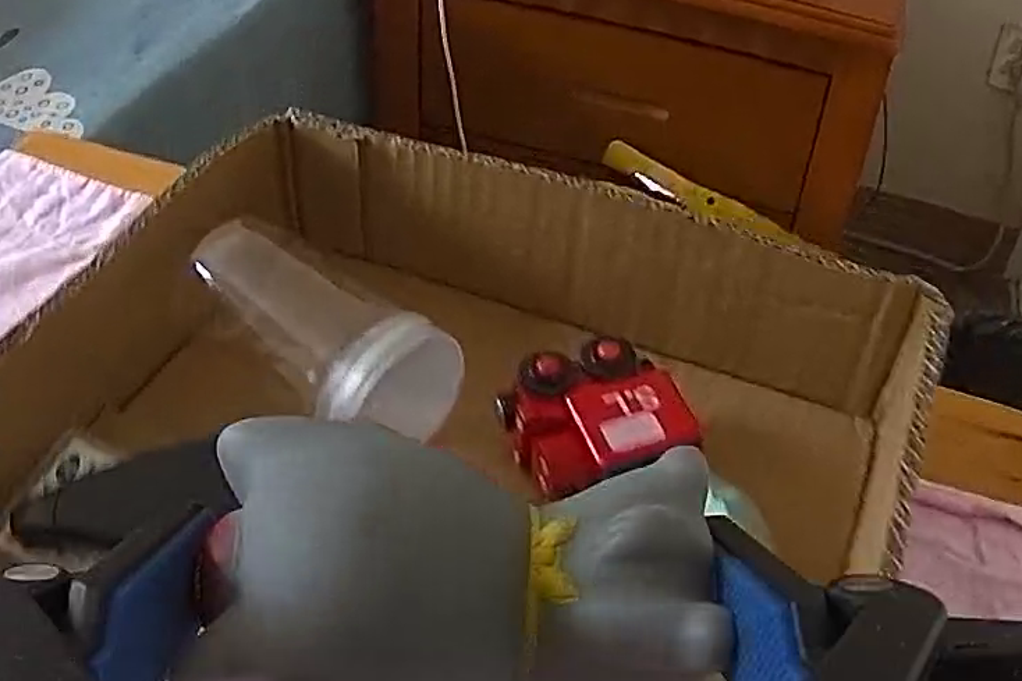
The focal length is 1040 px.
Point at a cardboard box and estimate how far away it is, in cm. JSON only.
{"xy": [808, 359], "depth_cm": 34.9}
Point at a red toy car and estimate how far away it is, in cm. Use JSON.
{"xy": [599, 415], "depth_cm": 31.3}
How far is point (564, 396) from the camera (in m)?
0.321
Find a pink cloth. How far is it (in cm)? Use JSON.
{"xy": [993, 560], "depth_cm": 31.4}
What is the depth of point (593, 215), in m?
0.356
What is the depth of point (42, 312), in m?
0.302
